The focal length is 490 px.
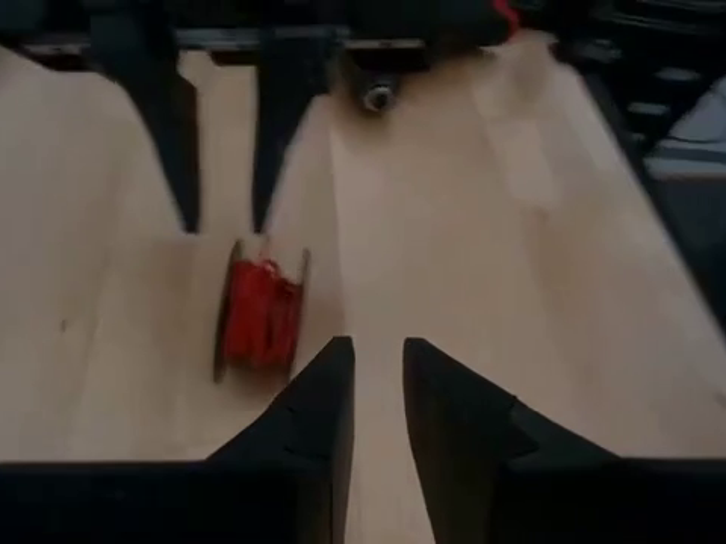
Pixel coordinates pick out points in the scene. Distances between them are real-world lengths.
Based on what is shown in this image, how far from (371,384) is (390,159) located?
173mm

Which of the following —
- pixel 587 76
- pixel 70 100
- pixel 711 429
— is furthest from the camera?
pixel 587 76

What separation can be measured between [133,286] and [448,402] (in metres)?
0.227

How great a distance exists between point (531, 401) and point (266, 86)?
8.16 inches

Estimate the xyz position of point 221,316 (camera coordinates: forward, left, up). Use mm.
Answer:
(257, 75, -24)

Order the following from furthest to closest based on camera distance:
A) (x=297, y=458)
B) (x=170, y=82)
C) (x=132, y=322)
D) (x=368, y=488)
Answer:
(x=132, y=322), (x=368, y=488), (x=170, y=82), (x=297, y=458)

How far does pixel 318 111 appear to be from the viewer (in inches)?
14.55

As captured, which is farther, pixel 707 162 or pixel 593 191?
pixel 707 162

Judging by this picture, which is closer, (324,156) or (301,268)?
(301,268)

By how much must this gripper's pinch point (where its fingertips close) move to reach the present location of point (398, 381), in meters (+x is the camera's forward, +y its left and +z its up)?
(0.149, -0.014, -0.038)

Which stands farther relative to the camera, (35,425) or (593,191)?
(593,191)

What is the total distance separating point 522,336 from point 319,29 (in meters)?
0.199

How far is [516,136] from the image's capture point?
1.314ft

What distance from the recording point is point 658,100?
0.592 metres

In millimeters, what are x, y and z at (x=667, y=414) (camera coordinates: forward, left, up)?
(282, -171, -81)

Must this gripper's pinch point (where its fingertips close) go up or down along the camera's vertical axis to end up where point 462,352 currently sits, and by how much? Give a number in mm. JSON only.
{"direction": "down", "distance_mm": 25}

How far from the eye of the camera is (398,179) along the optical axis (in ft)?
1.132

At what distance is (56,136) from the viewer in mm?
304

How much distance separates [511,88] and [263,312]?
13.12 inches

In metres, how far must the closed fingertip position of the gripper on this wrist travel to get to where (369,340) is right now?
0.160

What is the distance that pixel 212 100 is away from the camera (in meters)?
0.353

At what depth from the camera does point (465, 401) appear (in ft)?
0.246

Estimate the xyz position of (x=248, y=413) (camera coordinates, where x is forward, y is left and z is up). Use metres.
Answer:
(0.232, 0.055, -0.068)

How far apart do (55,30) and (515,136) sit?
0.326 m

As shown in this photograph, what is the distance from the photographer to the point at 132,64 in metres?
0.183

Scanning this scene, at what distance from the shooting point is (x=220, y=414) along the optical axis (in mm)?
229

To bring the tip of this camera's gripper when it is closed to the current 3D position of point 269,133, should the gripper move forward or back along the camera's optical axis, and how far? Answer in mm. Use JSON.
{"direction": "forward", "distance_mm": 87}
